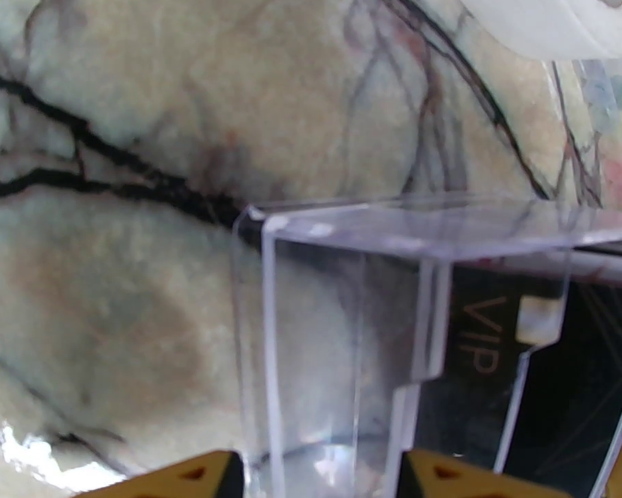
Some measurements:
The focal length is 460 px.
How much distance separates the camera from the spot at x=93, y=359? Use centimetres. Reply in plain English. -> The camera is separated from the spot at x=93, y=359 by 8.8 cm.
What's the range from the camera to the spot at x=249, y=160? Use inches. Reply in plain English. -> Measured from the camera, the spot at x=249, y=160 is 3.9 in away.
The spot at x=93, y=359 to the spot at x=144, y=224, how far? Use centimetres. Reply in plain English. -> Measured in 3D, the distance from the spot at x=93, y=359 to the spot at x=144, y=224 is 3.1 cm.
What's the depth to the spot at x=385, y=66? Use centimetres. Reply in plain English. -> The spot at x=385, y=66 has a depth from the camera of 11.2 cm.
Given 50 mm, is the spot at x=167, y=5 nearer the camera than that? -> no
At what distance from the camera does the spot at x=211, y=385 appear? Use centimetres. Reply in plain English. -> Measured from the camera, the spot at x=211, y=385 is 10.5 cm away.
